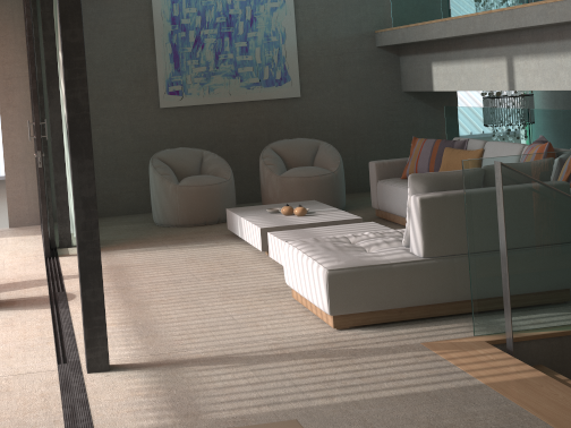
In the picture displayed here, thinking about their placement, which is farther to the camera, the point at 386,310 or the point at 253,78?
the point at 253,78

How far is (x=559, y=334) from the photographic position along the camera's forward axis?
576 cm

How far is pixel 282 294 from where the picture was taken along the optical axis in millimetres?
7064

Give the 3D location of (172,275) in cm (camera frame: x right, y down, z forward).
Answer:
(-89, 49, 797)

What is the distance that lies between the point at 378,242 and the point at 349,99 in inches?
236

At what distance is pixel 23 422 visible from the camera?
475cm

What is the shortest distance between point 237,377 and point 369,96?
7613 millimetres

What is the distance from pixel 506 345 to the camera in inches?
222

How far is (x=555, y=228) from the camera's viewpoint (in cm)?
582

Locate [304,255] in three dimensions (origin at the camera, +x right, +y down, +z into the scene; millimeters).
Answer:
(113, 255, 6389)

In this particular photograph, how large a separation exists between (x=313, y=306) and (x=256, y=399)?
5.25 feet

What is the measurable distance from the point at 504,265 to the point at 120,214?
22.8 feet

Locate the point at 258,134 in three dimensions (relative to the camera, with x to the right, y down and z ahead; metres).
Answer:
(-0.32, -0.96, 12.07)

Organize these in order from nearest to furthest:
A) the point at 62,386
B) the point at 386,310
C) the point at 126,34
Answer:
the point at 62,386
the point at 386,310
the point at 126,34

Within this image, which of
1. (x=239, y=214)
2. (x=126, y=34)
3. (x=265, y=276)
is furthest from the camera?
(x=126, y=34)

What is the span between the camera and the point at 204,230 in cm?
1022

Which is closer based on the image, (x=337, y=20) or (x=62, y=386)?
(x=62, y=386)

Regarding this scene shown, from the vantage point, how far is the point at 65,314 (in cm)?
683

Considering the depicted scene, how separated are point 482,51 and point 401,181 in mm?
1660

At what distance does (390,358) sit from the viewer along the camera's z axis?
5.43 metres

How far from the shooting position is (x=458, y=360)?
5328 millimetres

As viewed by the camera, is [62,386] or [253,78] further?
[253,78]

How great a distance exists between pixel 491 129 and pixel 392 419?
24.2 feet
